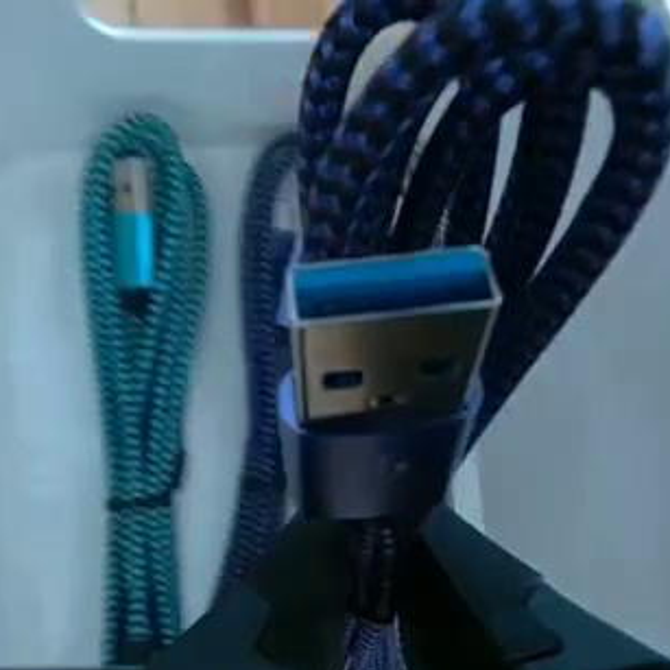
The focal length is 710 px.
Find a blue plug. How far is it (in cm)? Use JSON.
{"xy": [396, 328], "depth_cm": 6.2}
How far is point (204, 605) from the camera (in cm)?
16.6
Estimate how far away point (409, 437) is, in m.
0.07
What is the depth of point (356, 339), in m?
0.06
